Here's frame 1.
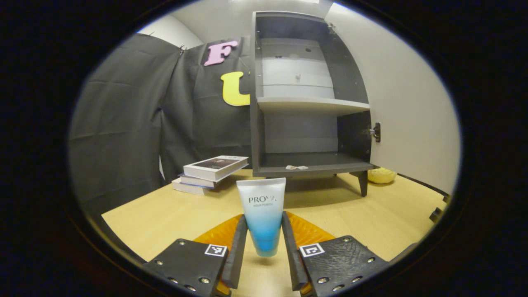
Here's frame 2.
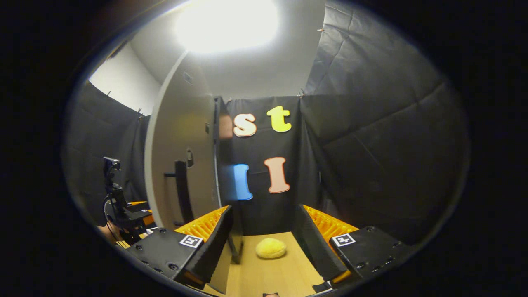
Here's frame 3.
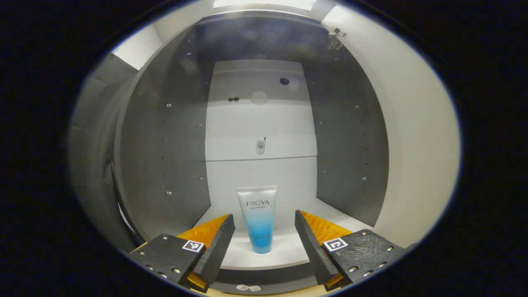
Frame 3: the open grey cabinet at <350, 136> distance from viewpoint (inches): 9.8
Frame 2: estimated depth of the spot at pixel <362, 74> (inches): 11.0
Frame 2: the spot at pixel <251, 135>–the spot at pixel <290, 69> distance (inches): 43.7
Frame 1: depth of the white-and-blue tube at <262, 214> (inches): 4.9
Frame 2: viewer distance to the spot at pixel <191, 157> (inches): 12.5
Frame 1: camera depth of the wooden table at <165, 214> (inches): 10.9
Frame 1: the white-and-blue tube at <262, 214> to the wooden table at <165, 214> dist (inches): 14.6
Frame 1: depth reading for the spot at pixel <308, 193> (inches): 17.4
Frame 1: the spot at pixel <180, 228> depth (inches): 9.2
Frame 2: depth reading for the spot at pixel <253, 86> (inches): 47.2
